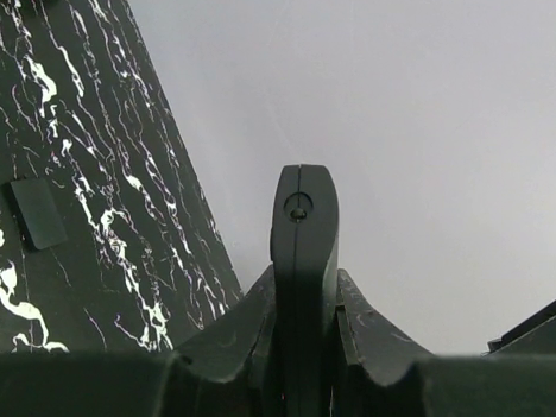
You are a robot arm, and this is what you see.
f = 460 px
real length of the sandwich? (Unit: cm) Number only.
Can't see any sandwich
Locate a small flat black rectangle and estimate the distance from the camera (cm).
(38, 214), 36.6 cm
